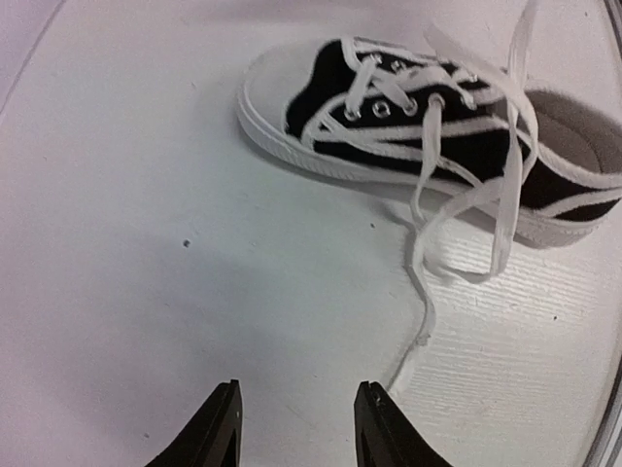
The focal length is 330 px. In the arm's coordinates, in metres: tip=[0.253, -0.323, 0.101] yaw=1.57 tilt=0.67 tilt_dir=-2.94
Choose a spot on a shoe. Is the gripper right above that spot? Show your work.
Shoe: pixel (357, 109)
Spot straight below the gripper: (331, 346)
Gap right in the image: about 0.021 m
Gap up in the image: about 0.122 m
Image right, in the arm's axes = (cos(yaw), sin(yaw)) = (cos(1.57), sin(1.57)) = (0.001, 1.000)
Image up, in the arm's axes = (-sin(yaw), cos(yaw)) = (-1.000, 0.001)
Move = gap right * image right + gap up * image up = 0.021 * (0.001, 1.000) + 0.122 * (-1.000, 0.001) = (-0.122, 0.021) m
New position = tip + move = (0.253, -0.323) + (-0.122, 0.021) = (0.131, -0.302) m
Length of the move = sqrt((-0.122)^2 + 0.021^2) = 0.124 m
Lined up (within 0.02 m)? 0.124 >= 0.02, so no
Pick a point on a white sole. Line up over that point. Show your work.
White sole: pixel (547, 233)
Spot straight below the gripper: (331, 346)
Gap right in the image: about 0.128 m
Gap up in the image: about 0.058 m
Image right, in the arm's axes = (cos(yaw), sin(yaw)) = (cos(1.57), sin(1.57)) = (0.001, 1.000)
Image up, in the arm's axes = (-sin(yaw), cos(yaw)) = (-1.000, 0.001)
Move = gap right * image right + gap up * image up = 0.128 * (0.001, 1.000) + 0.058 * (-1.000, 0.001) = (-0.058, 0.128) m
New position = tip + move = (0.253, -0.323) + (-0.058, 0.128) = (0.195, -0.195) m
Length of the move = sqrt((-0.058)^2 + 0.128^2) = 0.141 m
Lined up to begin with (within 0.02 m)? 0.141 >= 0.02, so no
